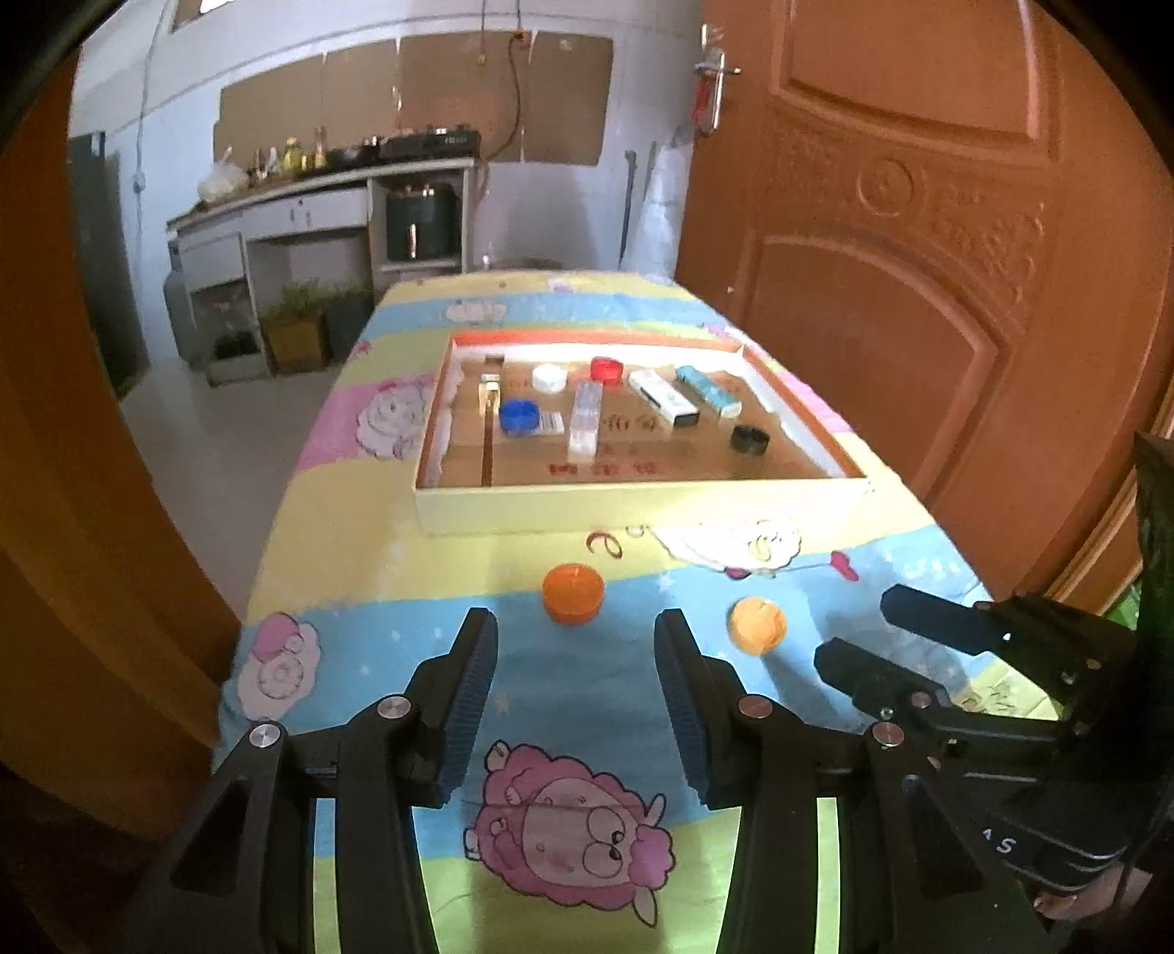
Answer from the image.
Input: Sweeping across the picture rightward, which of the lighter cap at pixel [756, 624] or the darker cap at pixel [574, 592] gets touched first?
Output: the darker cap
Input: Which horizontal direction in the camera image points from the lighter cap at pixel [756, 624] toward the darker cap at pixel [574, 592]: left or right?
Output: left
